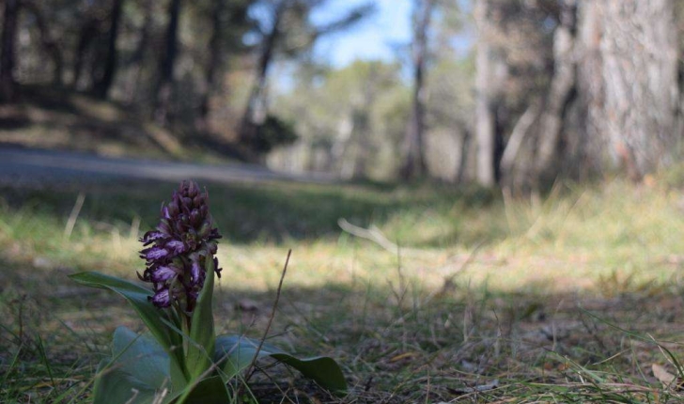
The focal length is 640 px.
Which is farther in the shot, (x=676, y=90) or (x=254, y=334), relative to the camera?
(x=676, y=90)

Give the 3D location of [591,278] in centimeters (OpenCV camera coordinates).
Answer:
(116, 36, 297)

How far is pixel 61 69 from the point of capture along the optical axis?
24.0m

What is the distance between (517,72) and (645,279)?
60.7 feet

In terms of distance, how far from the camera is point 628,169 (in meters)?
4.95

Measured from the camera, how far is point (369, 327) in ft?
6.65

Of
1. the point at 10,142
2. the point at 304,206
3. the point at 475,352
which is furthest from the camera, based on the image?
the point at 10,142

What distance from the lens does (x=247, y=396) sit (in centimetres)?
129

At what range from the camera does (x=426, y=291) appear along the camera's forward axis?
107 inches

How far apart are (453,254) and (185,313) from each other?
2.66 meters

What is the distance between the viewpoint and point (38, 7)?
20.5 m

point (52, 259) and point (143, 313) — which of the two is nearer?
point (143, 313)

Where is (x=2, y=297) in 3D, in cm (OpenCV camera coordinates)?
(-113, 32, 212)

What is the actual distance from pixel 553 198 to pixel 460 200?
105cm

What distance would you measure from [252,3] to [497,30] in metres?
12.0

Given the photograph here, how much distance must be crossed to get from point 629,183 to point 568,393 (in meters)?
4.00

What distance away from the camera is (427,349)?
1768 millimetres

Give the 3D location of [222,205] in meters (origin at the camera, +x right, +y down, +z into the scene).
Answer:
(-1.21, 0.03, 6.43)

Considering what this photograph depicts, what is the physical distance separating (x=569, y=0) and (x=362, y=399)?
14.6 m

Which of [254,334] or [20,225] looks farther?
[20,225]

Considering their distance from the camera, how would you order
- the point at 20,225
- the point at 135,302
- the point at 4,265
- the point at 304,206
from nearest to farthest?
the point at 135,302 → the point at 4,265 → the point at 20,225 → the point at 304,206

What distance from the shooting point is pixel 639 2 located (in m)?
5.21

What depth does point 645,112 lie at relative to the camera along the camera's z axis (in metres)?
5.12
